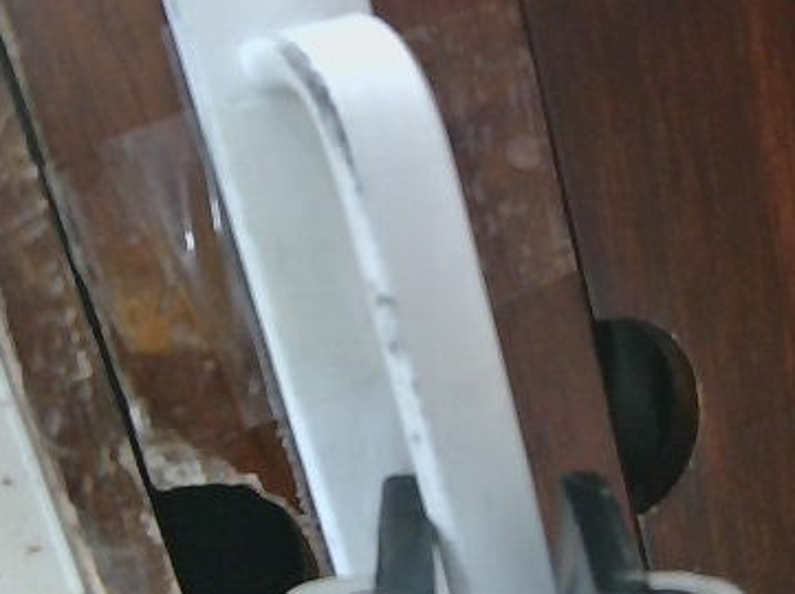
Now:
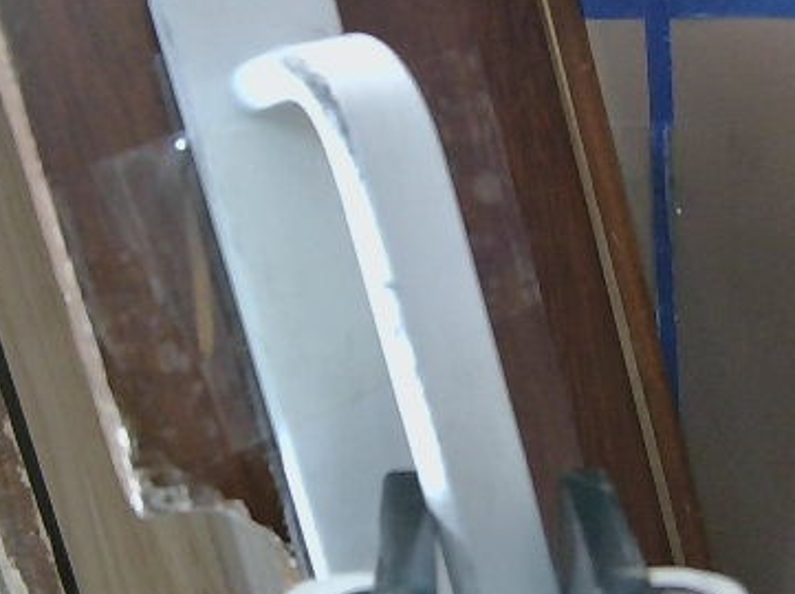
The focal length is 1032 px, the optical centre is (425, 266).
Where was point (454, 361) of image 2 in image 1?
moved
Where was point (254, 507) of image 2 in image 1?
moved
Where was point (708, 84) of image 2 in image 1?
out of view
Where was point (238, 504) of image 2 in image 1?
moved
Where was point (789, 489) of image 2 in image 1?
out of view
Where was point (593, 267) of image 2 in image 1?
out of view
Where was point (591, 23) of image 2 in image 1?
out of view
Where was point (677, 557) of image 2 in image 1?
out of view
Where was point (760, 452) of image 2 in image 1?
out of view
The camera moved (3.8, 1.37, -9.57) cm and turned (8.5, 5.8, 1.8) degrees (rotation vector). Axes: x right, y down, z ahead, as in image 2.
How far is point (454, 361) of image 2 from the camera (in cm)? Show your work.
In image 1: it moved, so can't triangulate
Depth: about 13.4 cm
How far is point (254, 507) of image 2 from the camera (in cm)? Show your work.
In image 1: it moved, so can't triangulate
Depth: about 15.7 cm
